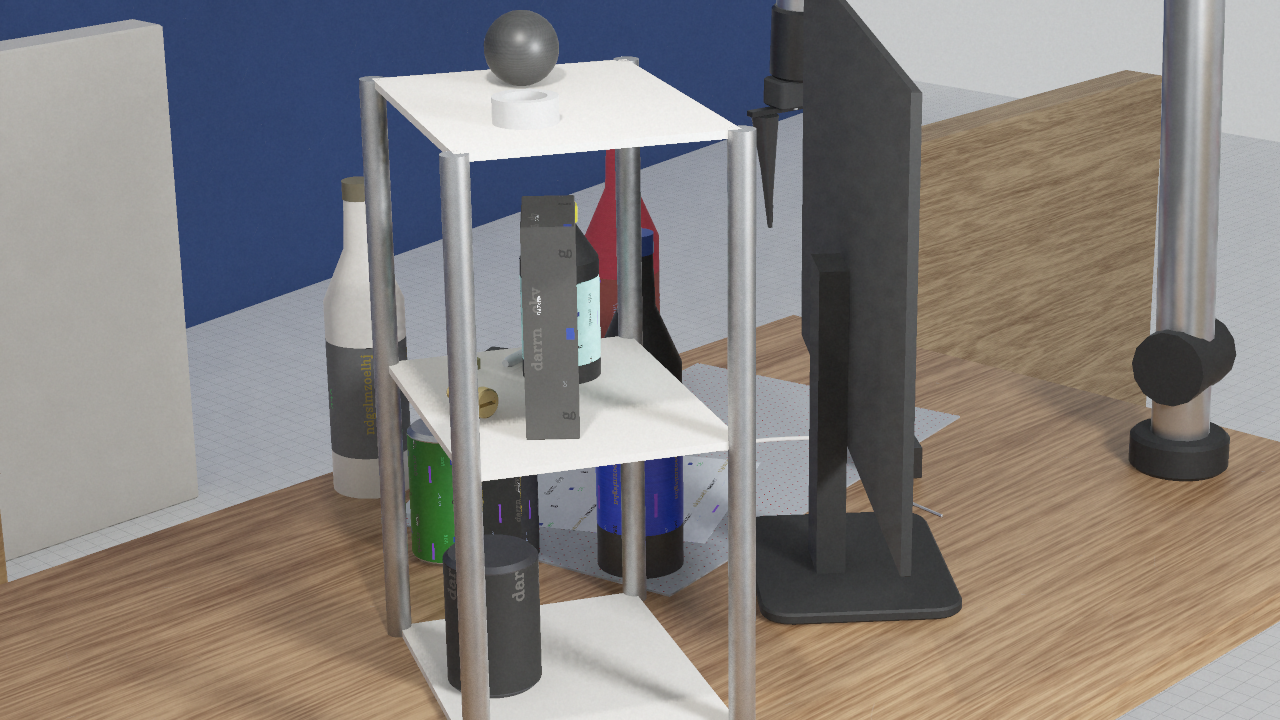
Q1. Checking: how far is the can at [504, 615] from the ball at [521, 47] in m? Round it. Reply in plain English.
A1. Estimated: 0.4 m.

Q2. Need to know if the spot at [19, 519] is further from the camera than the ball at [521, 47].
A2. yes

Q3. the depth at the spot at [632, 655] in m? Round it. Reply in plain English.
A3. Depth: 1.9 m.

Q4. How far is the bottle at [356, 358] from where the picture was taken in m? Round it. Reply in plain English.
A4. About 2.2 m from the camera.

